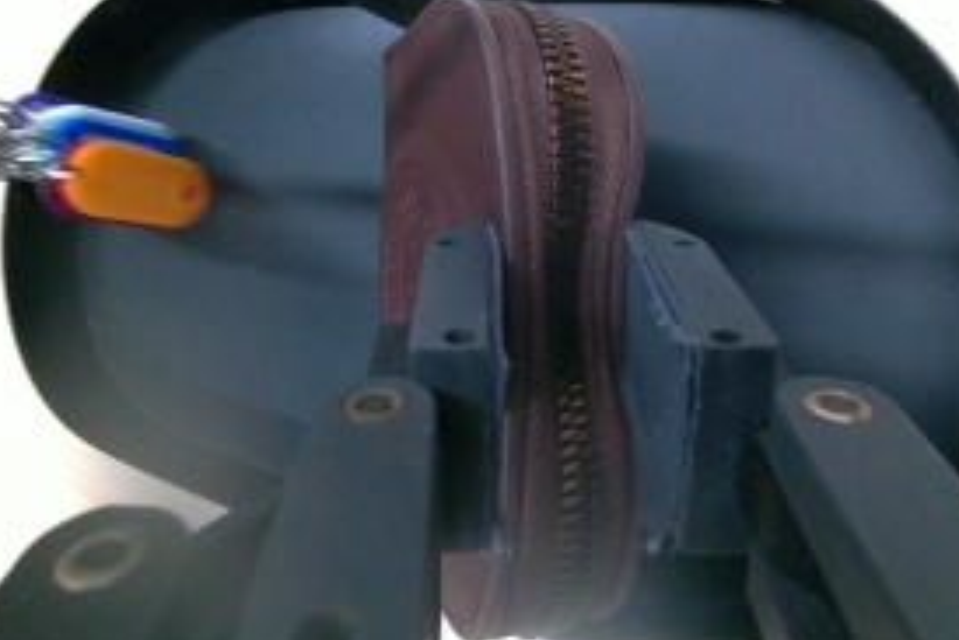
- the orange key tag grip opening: 2.2 cm
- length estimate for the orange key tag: 4.5 cm
